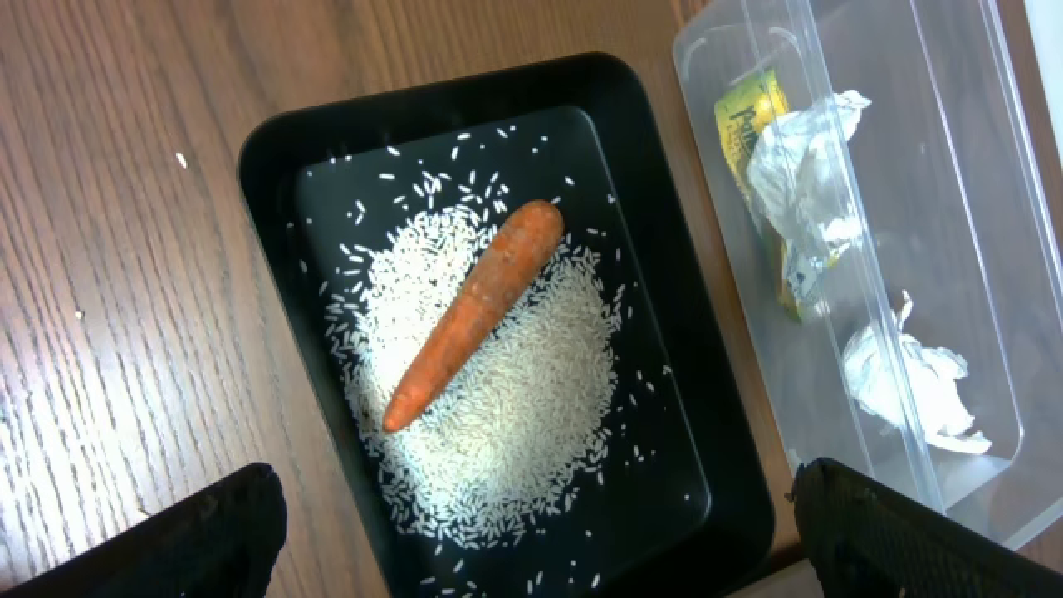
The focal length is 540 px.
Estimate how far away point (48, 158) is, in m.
0.216
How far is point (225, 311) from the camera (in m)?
0.235
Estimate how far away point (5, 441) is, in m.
0.208
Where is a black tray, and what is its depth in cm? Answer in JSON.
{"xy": [676, 514], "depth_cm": 30.4}
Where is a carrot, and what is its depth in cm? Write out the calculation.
Position in the image: (515, 258)
Endpoints: (384, 430), (552, 206)
Apparent size = √((552 - 384)² + (430 - 206)²) = 280 px
Physical size ≈ 12.9 cm
Distance from the camera = focal length · physical size / apparent size = 540 · 12.9 / 280 = 24.9 cm
